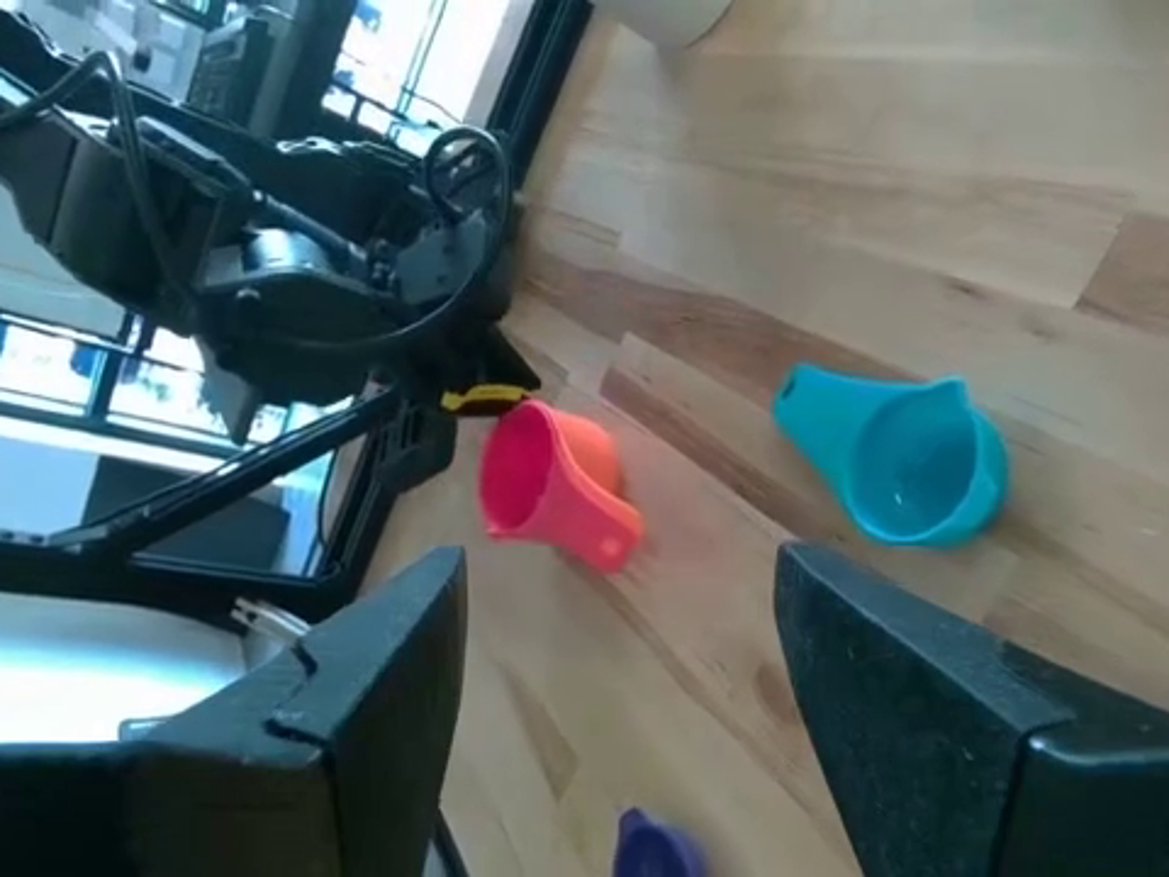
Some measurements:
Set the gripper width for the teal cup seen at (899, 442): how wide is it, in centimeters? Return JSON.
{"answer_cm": 8.5}
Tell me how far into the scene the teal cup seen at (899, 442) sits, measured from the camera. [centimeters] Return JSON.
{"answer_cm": 31.2}
